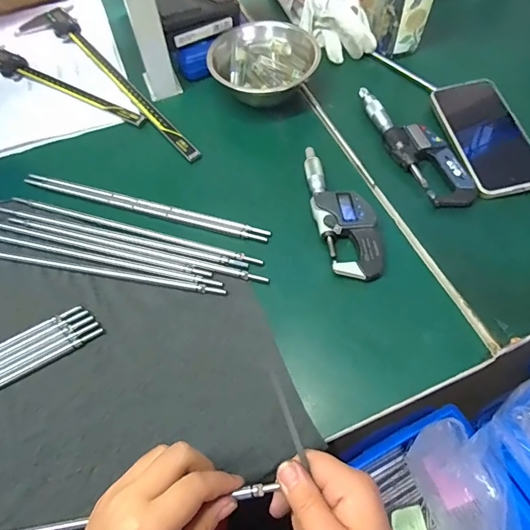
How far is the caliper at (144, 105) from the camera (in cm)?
54.6
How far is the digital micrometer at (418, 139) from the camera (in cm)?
46.7
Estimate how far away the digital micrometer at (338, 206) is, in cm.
41.7
